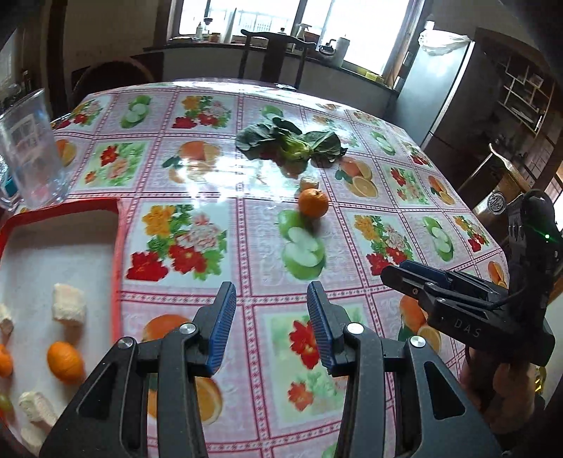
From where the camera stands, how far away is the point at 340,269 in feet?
0.702

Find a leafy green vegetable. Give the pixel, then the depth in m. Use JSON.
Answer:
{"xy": [292, 141], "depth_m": 0.287}

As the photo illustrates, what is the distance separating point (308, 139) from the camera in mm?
339

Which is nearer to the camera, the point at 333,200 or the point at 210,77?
the point at 333,200

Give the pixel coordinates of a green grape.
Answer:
(4, 402)

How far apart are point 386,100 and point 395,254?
1.732m

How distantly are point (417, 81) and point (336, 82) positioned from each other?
648 mm

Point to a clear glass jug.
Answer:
(30, 152)

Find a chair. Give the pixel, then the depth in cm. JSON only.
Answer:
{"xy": [273, 56], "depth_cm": 101.0}

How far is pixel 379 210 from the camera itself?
294 millimetres

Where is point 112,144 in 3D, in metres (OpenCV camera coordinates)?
(-0.245, -0.134, 0.250)

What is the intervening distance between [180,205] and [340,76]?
158.1 centimetres

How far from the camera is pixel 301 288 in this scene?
192 mm

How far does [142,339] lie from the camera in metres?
0.132

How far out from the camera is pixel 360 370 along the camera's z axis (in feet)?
0.175

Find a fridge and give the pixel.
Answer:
[440,92]

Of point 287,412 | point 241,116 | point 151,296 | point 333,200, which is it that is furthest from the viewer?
point 241,116

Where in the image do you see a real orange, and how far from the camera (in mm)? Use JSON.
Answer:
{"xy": [313, 202], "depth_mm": 234}

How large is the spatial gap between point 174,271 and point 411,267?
22.8 centimetres

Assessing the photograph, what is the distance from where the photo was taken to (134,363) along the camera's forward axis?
0.182ft

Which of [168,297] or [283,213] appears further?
[283,213]

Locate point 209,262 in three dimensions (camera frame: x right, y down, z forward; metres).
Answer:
(-0.055, 0.028, 0.189)

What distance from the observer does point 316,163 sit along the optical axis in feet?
1.046
